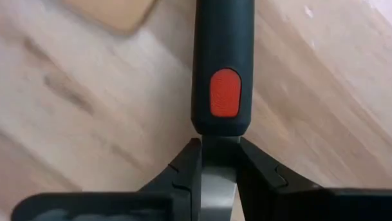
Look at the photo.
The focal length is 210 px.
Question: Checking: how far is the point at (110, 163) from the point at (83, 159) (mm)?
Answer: 14 mm.

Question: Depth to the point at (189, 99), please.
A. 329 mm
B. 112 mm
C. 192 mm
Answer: B. 112 mm

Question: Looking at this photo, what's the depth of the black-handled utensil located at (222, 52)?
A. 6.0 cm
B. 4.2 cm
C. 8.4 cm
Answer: C. 8.4 cm

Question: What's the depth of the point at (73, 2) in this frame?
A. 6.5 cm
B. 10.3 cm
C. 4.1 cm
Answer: B. 10.3 cm

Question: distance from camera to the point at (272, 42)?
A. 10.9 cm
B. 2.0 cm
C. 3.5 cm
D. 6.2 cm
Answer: A. 10.9 cm

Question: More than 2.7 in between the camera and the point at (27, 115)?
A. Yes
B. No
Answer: A. Yes

